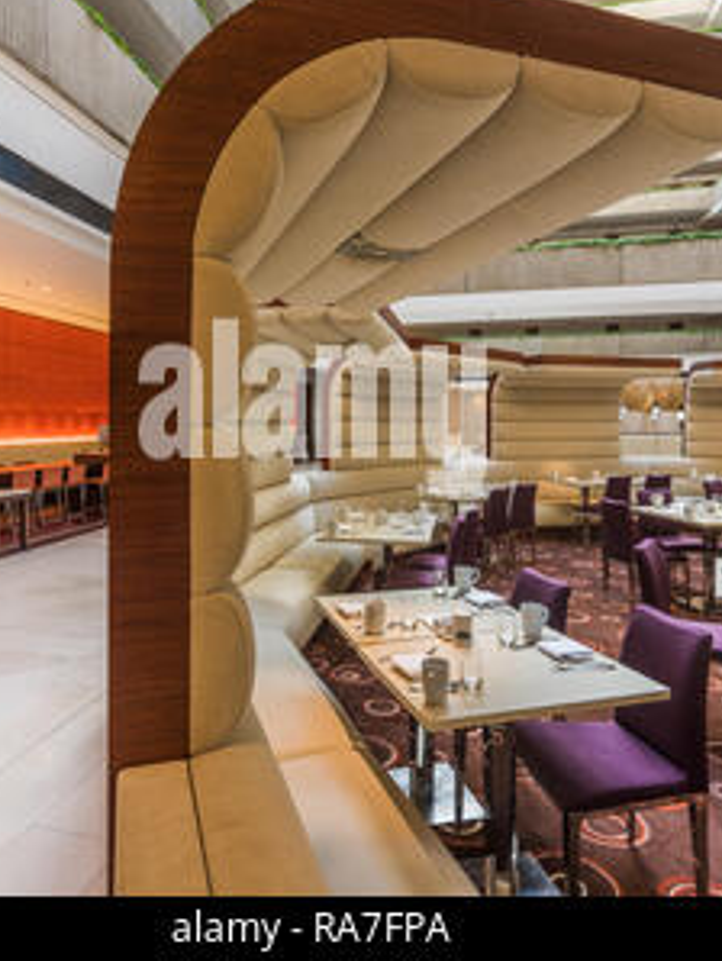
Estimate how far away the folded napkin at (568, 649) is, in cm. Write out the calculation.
Edge pixels: (539, 650), (592, 650)
Real size: about 19.4 cm
Size in pixels = 592 - 539 = 53 px
Focal length: about 640 px
Distance from the camera = focal length * real size / size in pixels = 640 * 19.4 / 53 = 234.3 cm
